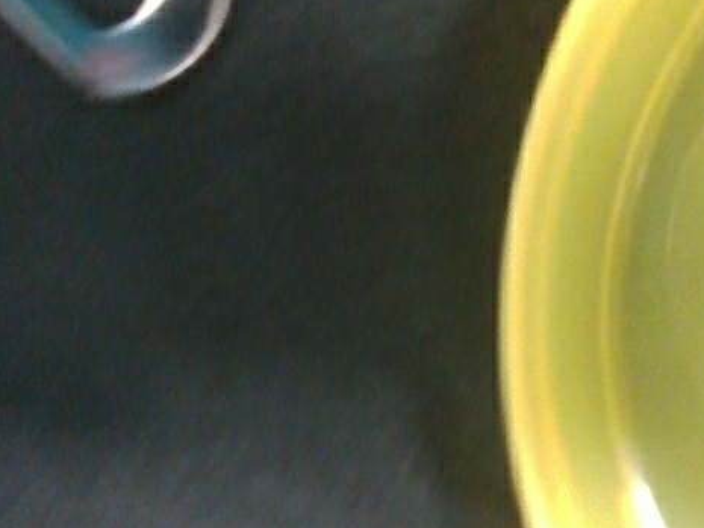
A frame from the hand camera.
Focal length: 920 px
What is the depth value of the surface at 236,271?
12.5 centimeters.

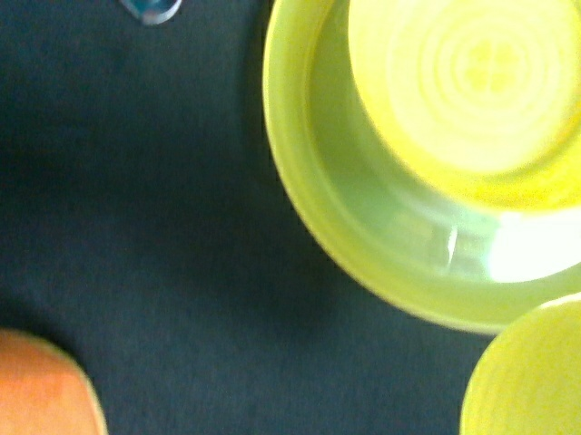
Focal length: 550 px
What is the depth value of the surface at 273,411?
23.1 centimeters.

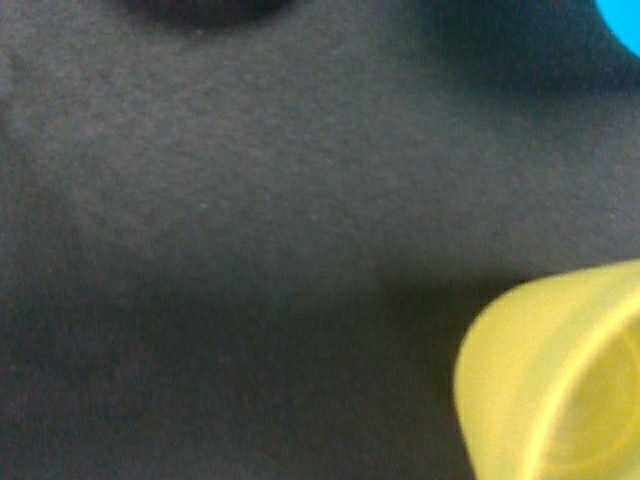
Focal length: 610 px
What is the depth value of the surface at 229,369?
16.4 centimeters.

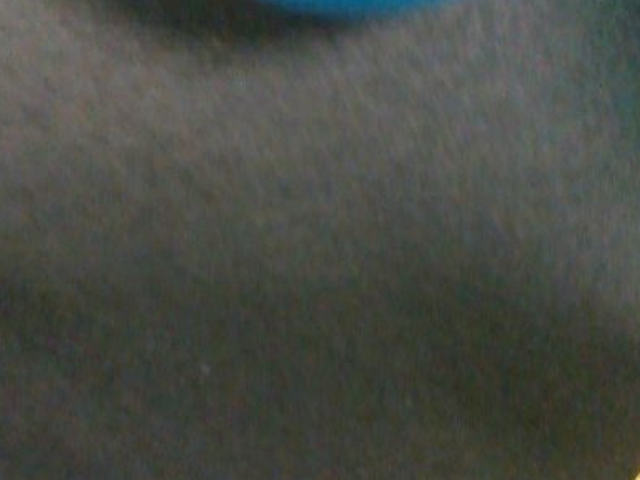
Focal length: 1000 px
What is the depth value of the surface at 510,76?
14.6 centimeters.

